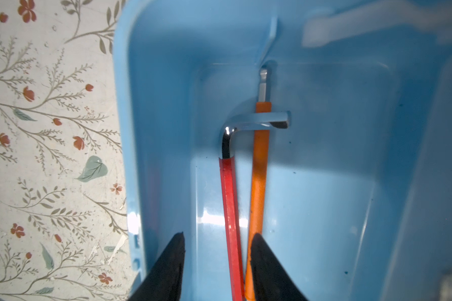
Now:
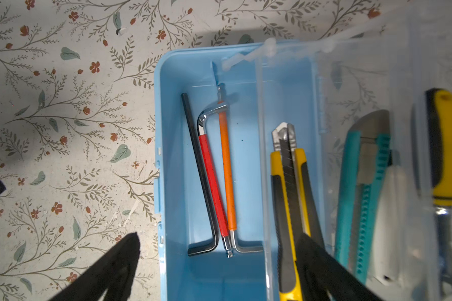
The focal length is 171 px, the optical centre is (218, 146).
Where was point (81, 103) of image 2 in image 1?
[17, 81]
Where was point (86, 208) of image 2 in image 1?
[55, 235]
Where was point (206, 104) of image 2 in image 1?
[237, 103]
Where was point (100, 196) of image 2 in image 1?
[71, 224]
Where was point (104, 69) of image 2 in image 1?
[45, 14]
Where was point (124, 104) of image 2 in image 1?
[89, 87]
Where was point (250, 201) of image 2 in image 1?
[292, 262]
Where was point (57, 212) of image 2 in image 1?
[18, 235]
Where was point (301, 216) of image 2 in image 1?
out of view
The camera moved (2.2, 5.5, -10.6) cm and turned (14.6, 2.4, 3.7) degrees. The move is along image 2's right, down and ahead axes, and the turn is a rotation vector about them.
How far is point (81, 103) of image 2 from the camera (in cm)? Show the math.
In image 1: (17, 81)
Lens distortion: small
Corrected for the turn = (17, 81) rotated by (-14.6, -2.4, -3.7) degrees = (8, 138)
Shift in x = 8 - 81 = -73 px
Pixels from centre = 8 - 218 = -210 px
Depth = (focal length * move right - pixels from centre * move ahead) / shift = (171 * 2.2 - (-210) * (-10.6)) / (-73) = (376.2 - 2226) / (-73) = -1849.8 / (-73) = 25.3 cm
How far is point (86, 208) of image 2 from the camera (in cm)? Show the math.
In image 1: (55, 235)
Lens distortion: small, but non-square pixels can throw off triangulation
Depth by eye ~ 24.6 cm
